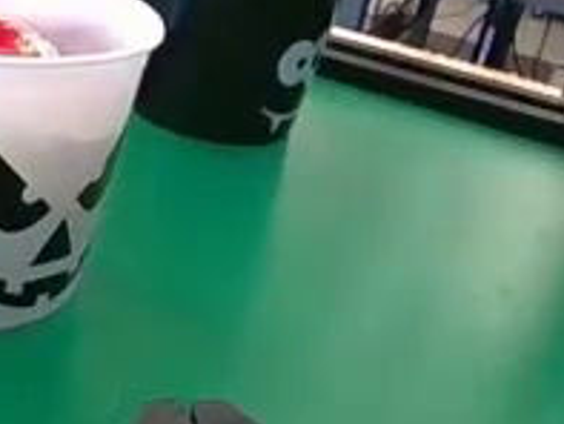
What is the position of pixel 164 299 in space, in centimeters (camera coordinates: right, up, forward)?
(-5.3, -3.9, 40.8)

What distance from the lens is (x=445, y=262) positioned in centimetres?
50.8

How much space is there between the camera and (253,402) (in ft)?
1.164

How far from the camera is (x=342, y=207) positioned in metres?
0.542

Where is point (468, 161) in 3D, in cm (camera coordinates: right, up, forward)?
(12.0, 3.2, 65.9)

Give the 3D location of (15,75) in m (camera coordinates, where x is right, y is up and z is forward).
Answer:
(-0.087, 0.044, 0.296)

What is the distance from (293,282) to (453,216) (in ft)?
0.491

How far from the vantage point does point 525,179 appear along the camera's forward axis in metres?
0.652

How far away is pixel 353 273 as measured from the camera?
470 mm

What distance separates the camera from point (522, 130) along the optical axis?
73.8 centimetres

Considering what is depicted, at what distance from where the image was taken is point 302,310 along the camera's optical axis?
16.74 inches

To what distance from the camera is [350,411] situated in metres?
0.365

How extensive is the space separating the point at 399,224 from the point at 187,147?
0.445 feet

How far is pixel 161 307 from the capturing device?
0.399 meters
